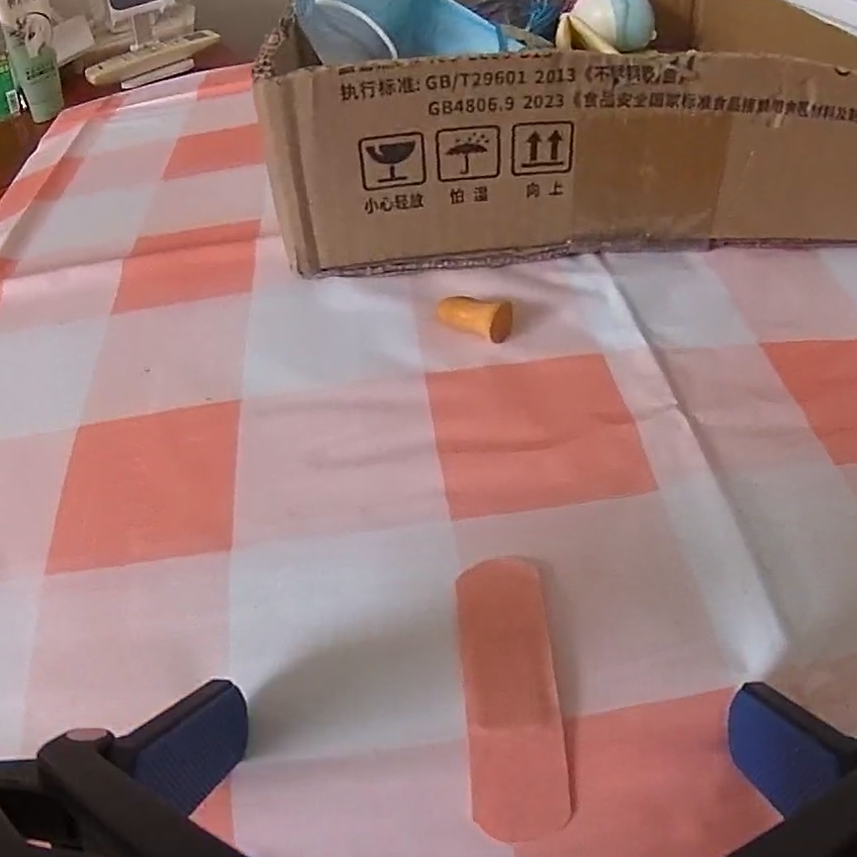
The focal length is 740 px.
If someone accidentally deleted half the image and the part of the cardboard box at pixel (597, 167) survived, which half went, right or left?
Left.

If the camera swivels sideways, in which direction, right or left, is the cardboard box at pixel (597, 167) lost before it is ever centred?
Left.

